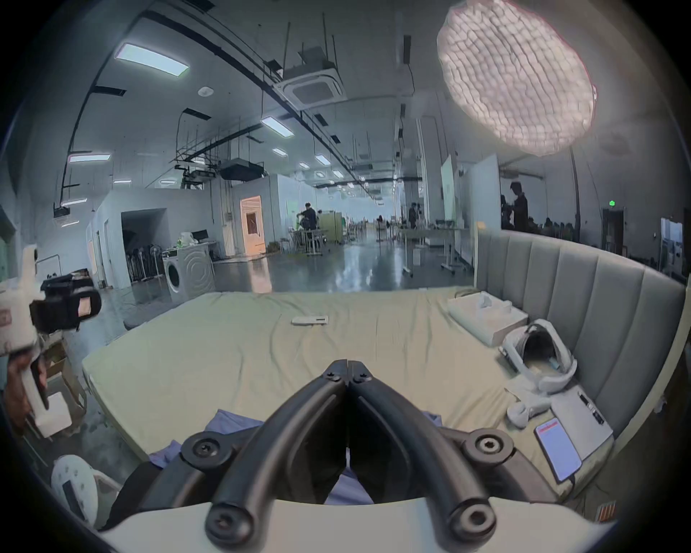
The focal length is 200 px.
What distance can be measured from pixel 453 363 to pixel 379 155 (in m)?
7.942

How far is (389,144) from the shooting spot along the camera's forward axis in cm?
652.9

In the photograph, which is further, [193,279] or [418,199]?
[418,199]

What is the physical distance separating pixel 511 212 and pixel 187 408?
4.807 metres

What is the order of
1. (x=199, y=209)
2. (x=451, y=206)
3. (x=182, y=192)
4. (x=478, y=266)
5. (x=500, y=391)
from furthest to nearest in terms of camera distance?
(x=199, y=209)
(x=182, y=192)
(x=451, y=206)
(x=478, y=266)
(x=500, y=391)

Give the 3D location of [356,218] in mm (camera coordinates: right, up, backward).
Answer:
(413, 2109, -7228)

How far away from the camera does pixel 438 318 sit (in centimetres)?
79.9

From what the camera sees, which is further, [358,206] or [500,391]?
[358,206]

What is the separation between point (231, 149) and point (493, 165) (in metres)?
8.035

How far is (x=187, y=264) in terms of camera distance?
7.487 ft

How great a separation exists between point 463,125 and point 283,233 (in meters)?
7.158

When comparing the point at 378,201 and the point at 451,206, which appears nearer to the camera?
the point at 451,206

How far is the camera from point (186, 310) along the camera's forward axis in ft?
3.493

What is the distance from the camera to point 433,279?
2.934 m

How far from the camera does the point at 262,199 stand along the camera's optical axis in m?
6.944

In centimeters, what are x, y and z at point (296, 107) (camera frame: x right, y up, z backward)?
(-93.0, 323.7, -297.4)

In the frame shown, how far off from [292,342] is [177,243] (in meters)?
2.652

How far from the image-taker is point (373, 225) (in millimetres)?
7147

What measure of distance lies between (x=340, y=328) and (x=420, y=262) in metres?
3.455

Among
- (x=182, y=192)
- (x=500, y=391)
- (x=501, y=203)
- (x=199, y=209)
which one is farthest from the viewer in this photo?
(x=199, y=209)

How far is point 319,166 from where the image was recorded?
701.6cm

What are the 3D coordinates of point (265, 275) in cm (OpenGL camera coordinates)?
(-169.7, 2.2, -414.6)

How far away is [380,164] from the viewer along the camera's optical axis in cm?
689.9
